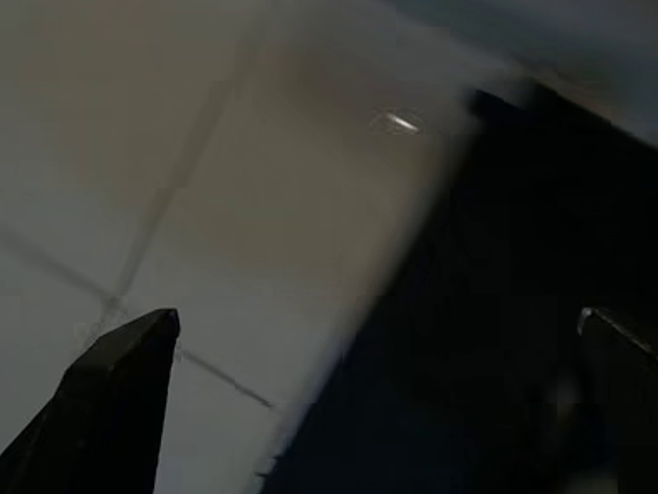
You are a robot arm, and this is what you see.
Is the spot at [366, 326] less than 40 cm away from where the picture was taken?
Nope.
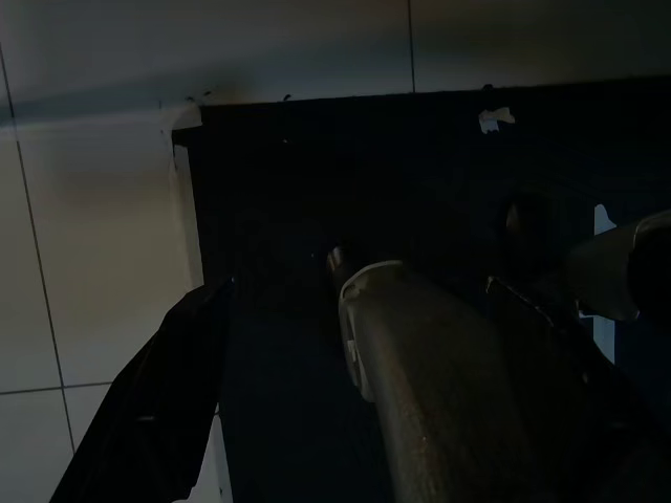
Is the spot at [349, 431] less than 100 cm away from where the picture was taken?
Yep.
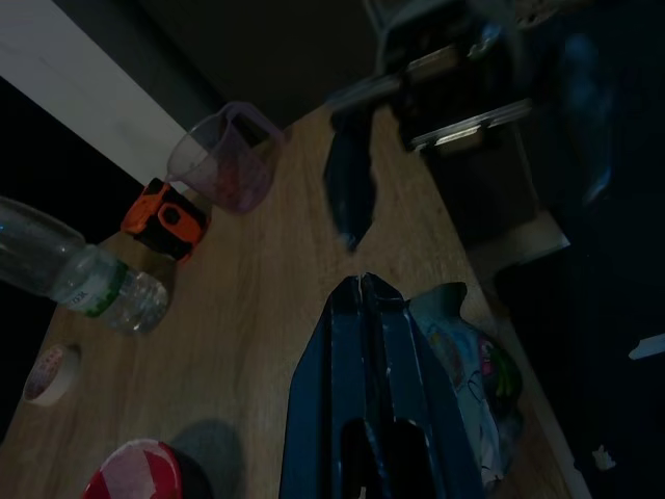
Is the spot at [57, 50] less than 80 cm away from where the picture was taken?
Yep.
